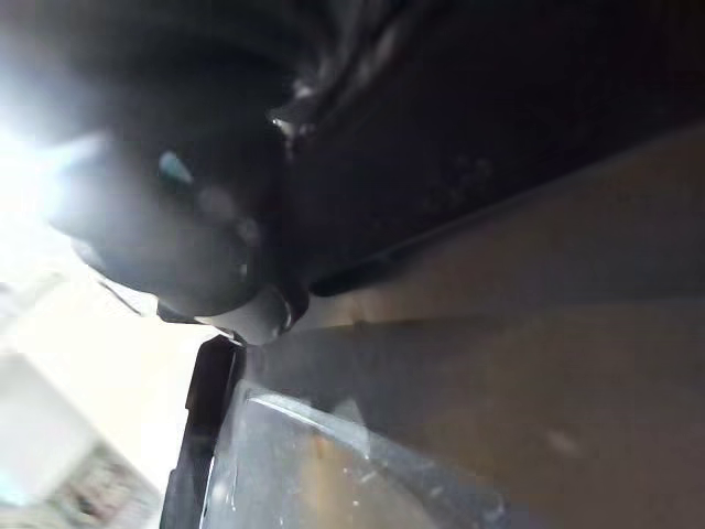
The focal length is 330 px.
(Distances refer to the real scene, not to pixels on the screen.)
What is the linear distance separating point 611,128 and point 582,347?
0.98 inches

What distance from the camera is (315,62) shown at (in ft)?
0.160

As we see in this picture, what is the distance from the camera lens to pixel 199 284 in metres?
0.058

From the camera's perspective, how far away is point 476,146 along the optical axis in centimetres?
4.8

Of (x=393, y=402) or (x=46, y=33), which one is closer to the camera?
(x=46, y=33)

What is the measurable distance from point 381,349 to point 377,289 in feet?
0.040

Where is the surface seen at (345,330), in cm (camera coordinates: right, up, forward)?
(0.1, -1.2, 7.7)

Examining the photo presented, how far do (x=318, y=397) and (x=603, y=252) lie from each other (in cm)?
7.0

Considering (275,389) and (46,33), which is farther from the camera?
(275,389)

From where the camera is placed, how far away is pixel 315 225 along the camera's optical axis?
0.069 meters

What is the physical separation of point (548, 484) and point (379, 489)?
0.050 meters

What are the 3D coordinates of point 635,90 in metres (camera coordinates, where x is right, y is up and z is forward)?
(0.032, 0.020, 0.034)

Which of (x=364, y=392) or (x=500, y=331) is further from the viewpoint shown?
(x=364, y=392)

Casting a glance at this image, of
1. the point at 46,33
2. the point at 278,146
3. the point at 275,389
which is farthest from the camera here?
the point at 275,389

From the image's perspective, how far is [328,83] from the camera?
0.054 metres

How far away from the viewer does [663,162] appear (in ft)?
0.108

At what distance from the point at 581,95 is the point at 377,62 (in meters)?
0.029

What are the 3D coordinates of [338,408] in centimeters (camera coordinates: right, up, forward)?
(0.0, -3.1, 7.9)

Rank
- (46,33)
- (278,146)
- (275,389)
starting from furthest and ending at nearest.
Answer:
1. (275,389)
2. (278,146)
3. (46,33)

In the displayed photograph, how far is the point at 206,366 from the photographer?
0.497ft

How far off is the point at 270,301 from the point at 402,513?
0.190 ft

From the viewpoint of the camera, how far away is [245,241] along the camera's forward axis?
2.24 inches

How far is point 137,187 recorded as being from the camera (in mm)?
43
